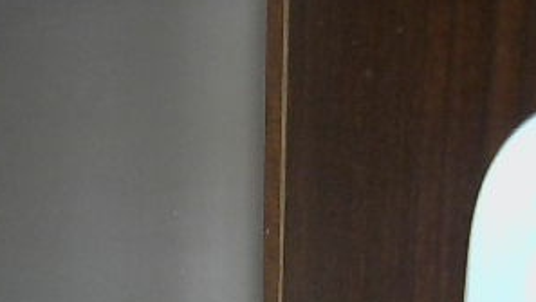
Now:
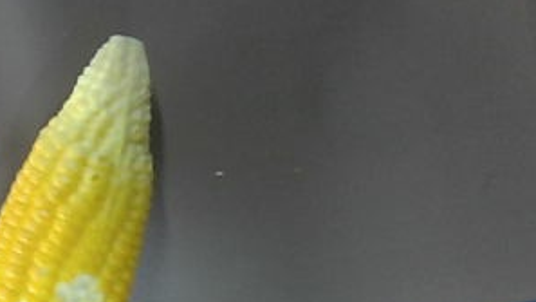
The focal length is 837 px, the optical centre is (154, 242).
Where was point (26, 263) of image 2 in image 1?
out of view
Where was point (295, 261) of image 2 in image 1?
out of view
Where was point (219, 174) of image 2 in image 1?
out of view
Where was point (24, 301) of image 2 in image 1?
out of view
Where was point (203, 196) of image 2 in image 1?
out of view
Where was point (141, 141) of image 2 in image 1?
out of view
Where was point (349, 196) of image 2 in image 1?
out of view
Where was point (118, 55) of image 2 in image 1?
out of view
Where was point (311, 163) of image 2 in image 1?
out of view
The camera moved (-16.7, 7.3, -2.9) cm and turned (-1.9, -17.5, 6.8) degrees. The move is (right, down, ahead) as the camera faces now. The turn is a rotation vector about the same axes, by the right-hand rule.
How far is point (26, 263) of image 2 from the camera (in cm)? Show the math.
Same point in image 1: out of view, so can't triangulate
Depth by eye ≈ 24.9 cm
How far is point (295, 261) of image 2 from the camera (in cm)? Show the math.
Same point in image 1: out of view, so can't triangulate
Depth by eye ≈ 29.4 cm
